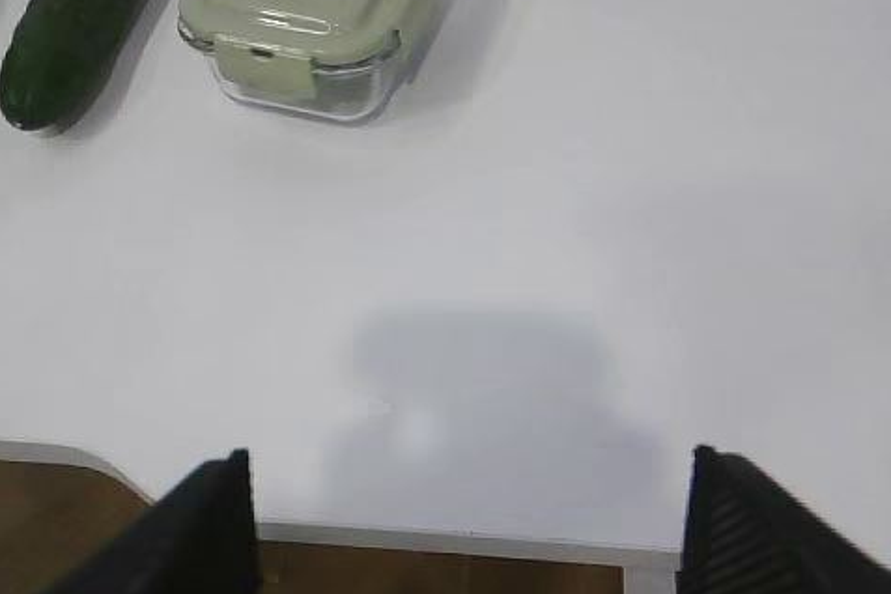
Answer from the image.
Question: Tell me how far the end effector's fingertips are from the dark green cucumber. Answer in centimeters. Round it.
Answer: 40

